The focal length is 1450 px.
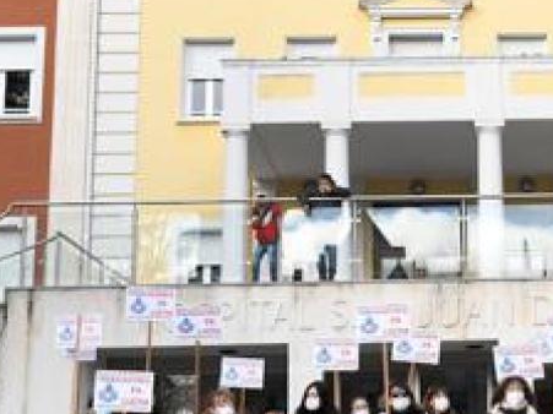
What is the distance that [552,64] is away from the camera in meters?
23.2

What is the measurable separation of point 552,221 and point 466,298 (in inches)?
63.0

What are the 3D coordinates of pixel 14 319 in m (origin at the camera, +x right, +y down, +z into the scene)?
(-3.41, 1.46, 19.54)

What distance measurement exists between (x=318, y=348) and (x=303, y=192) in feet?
17.5

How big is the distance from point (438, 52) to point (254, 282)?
27.4 ft

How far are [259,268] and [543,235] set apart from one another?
3.86 metres

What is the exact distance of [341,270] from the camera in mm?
19465

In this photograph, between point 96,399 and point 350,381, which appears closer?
point 96,399

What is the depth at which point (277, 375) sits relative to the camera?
821 inches

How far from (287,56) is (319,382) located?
12.9m

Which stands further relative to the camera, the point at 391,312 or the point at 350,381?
the point at 350,381

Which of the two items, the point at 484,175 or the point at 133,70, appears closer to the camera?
the point at 484,175

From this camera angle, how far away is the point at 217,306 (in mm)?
19429

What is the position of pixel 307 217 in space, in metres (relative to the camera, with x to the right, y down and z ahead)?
(0.42, 0.14, 19.68)

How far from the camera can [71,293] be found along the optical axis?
64.6ft

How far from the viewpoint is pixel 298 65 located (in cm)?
2360

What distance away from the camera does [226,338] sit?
19239mm

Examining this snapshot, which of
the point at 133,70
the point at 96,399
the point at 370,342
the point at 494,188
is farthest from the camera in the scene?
the point at 133,70

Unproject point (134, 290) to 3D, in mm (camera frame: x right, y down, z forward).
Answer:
(-1793, 1065, 18781)

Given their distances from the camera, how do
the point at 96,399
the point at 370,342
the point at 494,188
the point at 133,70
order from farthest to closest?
the point at 133,70 → the point at 494,188 → the point at 370,342 → the point at 96,399

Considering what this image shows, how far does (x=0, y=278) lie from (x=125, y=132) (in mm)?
7176

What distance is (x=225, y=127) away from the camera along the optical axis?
2335 cm

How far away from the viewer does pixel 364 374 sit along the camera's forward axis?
21.2 meters
